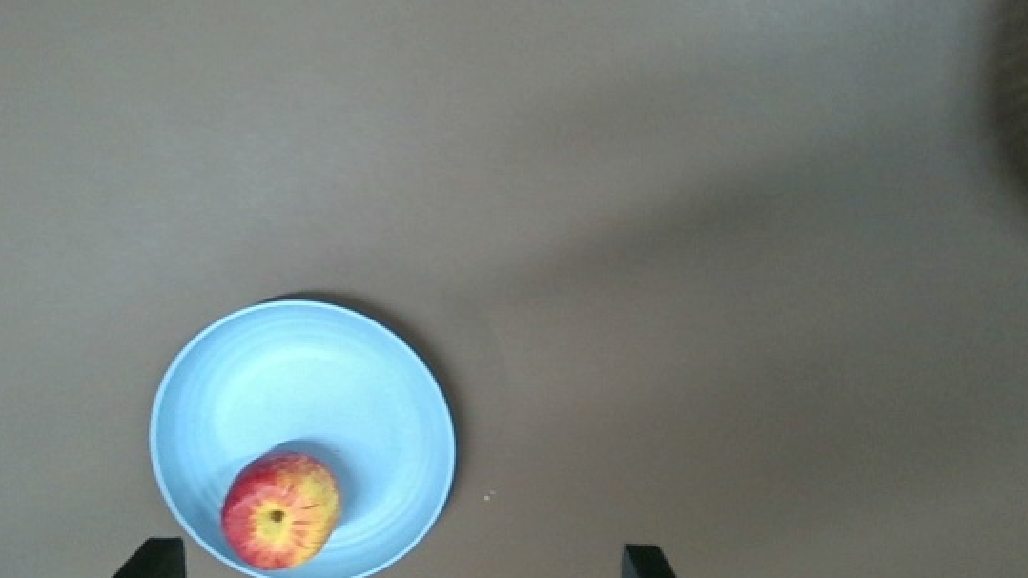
Which half of the photo, left or right, would you crop off to keep the apple?
right
Moving the apple away from the photo's centre by pushing: which side is the pusher on, left or right?
right
Which one would leave less free room on a small plate if set down on it, the apple or the blue plate at <300, 374>?
the blue plate
In a largest-first ranking, would it be wrong to place the blue plate at <300, 374> behind the apple?
yes
